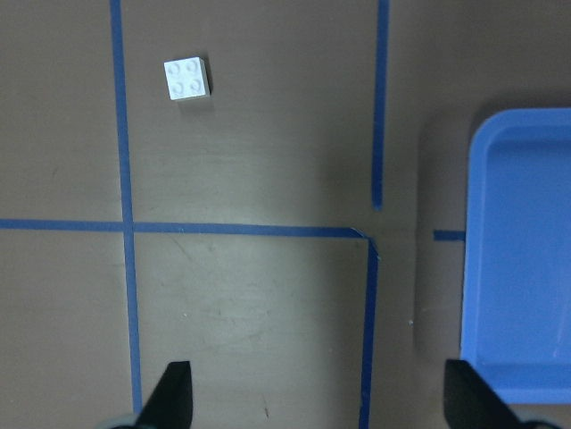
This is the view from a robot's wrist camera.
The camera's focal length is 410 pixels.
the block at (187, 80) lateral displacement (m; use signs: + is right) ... -0.09
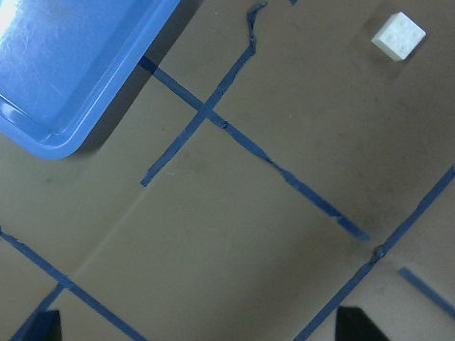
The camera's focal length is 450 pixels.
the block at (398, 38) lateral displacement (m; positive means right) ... +0.21
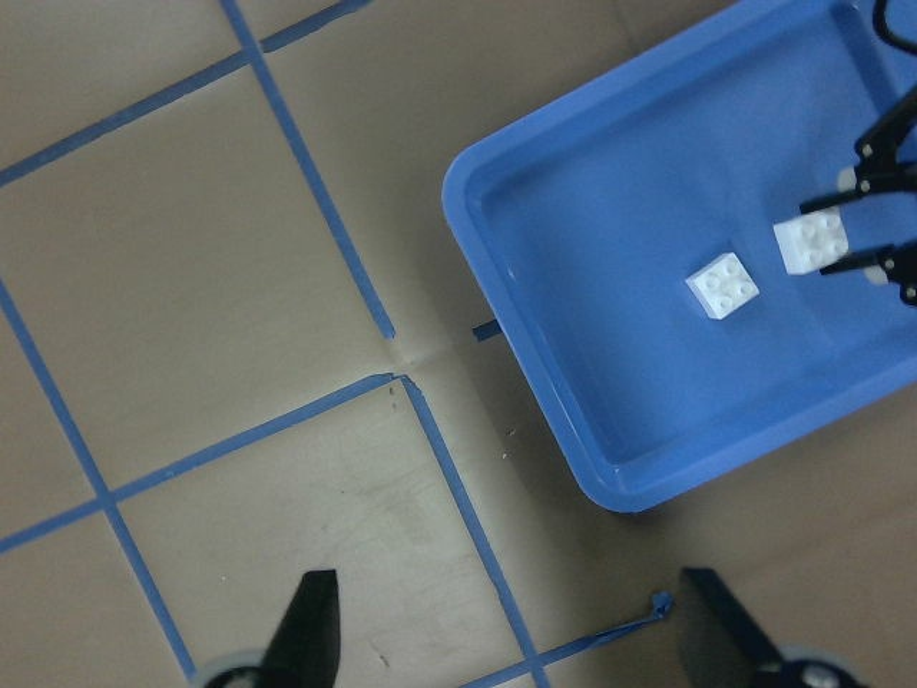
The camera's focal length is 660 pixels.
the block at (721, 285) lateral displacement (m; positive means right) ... +0.16
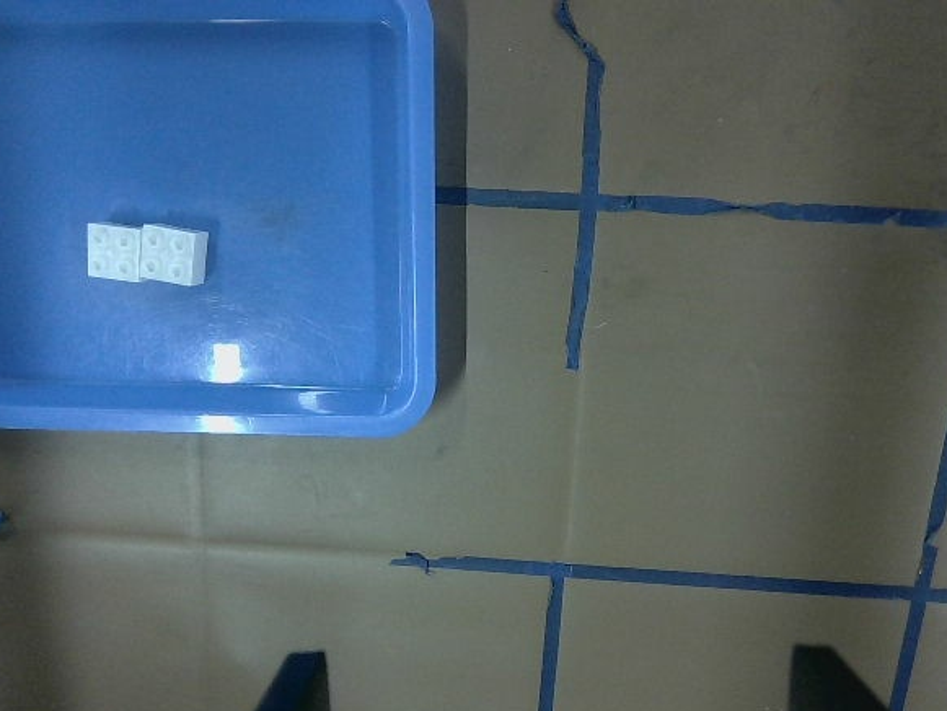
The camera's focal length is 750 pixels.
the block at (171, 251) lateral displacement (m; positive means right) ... -0.21
